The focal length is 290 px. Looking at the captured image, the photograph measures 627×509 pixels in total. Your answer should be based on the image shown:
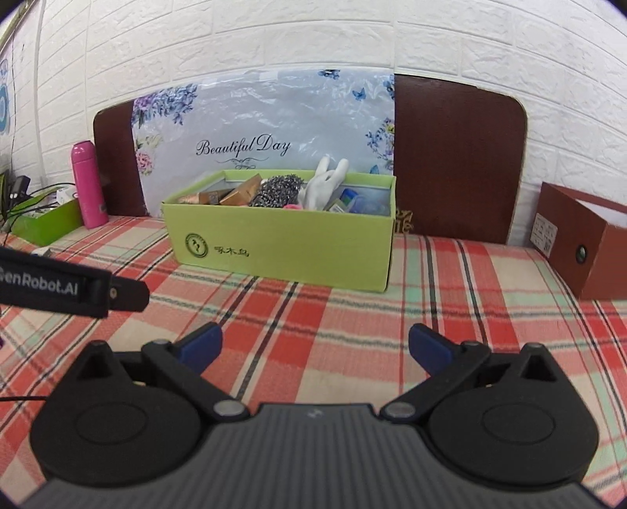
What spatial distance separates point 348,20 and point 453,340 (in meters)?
0.45

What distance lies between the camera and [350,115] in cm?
38.5

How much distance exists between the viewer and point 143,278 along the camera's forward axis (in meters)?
0.34

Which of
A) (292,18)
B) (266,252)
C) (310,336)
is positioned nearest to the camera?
(310,336)

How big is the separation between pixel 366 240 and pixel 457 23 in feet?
1.23

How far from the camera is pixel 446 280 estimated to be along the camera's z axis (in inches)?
12.68

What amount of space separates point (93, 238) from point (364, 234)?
51.2 centimetres

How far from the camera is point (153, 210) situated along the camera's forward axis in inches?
21.32

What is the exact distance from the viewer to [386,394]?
201 millimetres

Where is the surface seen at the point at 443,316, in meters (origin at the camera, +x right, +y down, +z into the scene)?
(0.132, 0.064, 0.273)

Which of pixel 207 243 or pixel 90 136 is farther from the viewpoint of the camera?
pixel 90 136

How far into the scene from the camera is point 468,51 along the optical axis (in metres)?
0.31

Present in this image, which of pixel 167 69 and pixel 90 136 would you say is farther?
pixel 90 136

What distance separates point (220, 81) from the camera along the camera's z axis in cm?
39.9

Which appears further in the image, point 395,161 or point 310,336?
point 395,161

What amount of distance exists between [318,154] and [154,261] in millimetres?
288

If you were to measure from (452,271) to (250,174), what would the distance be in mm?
331

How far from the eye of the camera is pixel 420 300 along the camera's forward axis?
0.979 feet

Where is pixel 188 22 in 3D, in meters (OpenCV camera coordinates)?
(-0.228, -0.421, 0.369)

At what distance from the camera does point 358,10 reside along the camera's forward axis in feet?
1.06

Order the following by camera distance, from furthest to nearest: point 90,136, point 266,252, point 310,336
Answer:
point 90,136, point 266,252, point 310,336

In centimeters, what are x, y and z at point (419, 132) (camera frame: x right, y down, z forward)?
(15.1, -17.4, 37.4)

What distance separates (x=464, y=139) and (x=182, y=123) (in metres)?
0.46
